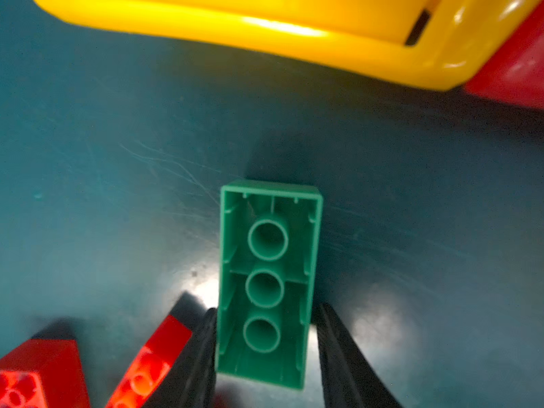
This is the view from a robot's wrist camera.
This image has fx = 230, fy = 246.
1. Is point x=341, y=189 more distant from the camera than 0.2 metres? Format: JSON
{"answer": false}
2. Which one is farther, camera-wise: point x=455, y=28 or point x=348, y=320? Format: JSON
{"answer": "point x=348, y=320"}
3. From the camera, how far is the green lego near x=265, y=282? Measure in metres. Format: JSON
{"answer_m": 0.091}
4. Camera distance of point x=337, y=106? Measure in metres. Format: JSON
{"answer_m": 0.089}
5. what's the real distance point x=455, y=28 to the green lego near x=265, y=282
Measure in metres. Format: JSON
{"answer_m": 0.087}
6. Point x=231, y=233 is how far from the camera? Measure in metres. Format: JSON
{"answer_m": 0.085}
